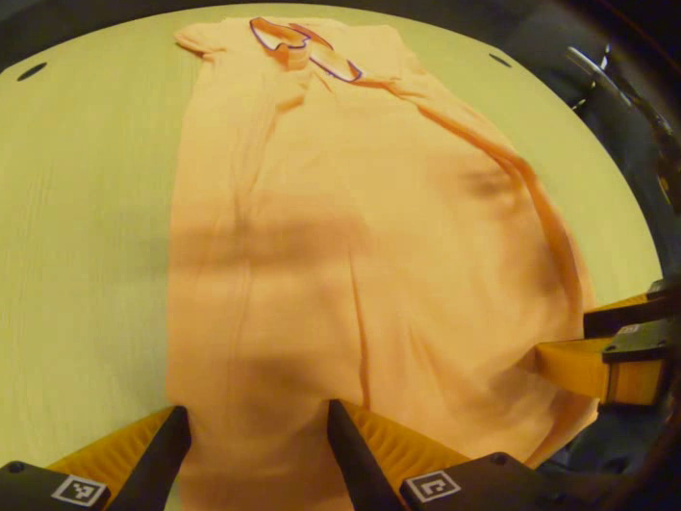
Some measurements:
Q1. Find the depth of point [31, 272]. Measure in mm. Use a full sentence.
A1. Along the camera's viewing axis, point [31, 272] is 116 millimeters out.

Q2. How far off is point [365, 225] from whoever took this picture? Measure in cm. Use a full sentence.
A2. From the lens, point [365, 225] is about 18.4 centimeters away.

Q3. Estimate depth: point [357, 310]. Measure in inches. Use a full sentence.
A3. From where the picture was taken, point [357, 310] is about 6.4 inches away.

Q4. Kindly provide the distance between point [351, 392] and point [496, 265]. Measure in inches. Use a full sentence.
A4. Point [496, 265] lies at a distance from point [351, 392] of about 5.7 inches.

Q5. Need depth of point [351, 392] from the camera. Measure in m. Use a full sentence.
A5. The camera is separated from point [351, 392] by 0.146 meters.

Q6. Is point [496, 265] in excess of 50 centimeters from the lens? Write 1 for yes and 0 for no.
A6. 0

